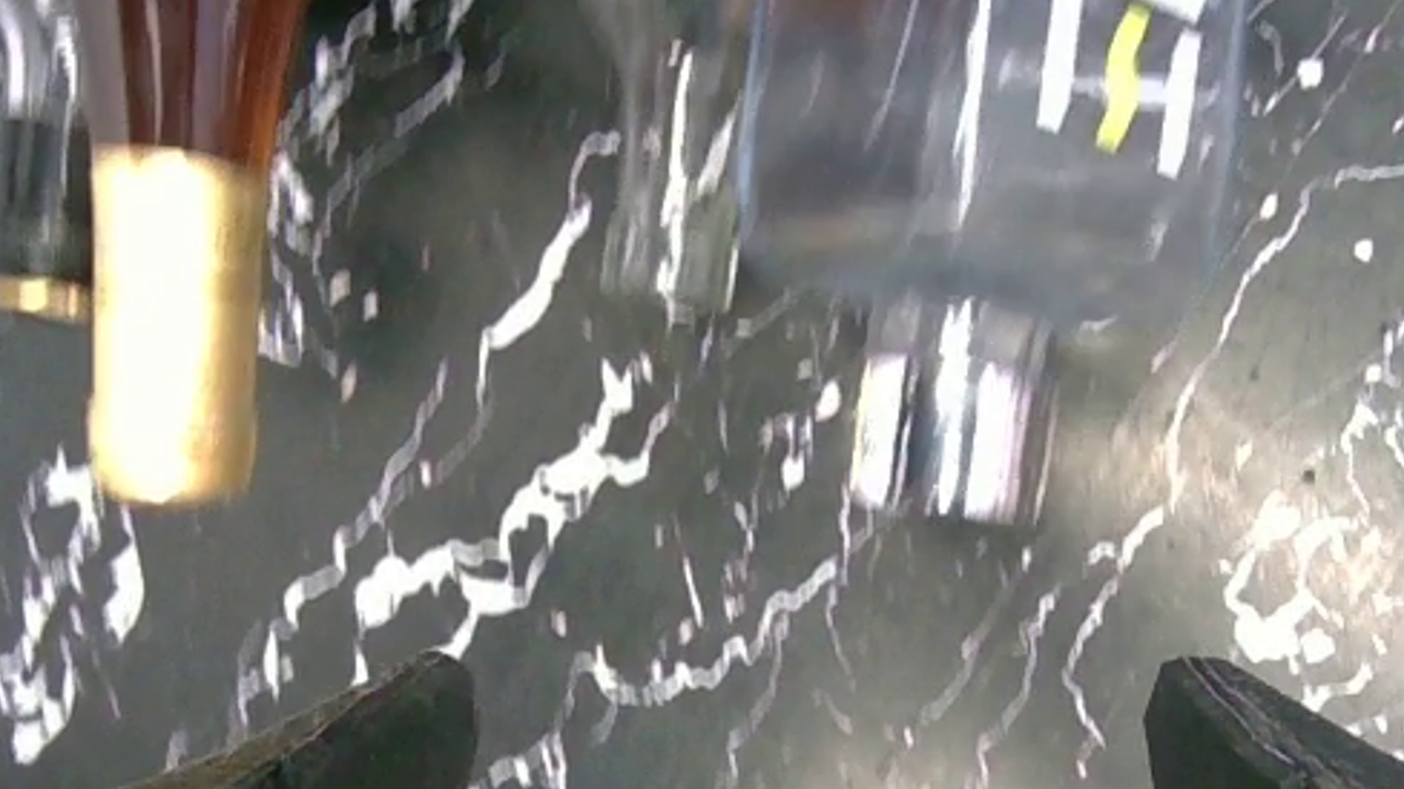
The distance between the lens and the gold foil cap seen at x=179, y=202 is 9in.
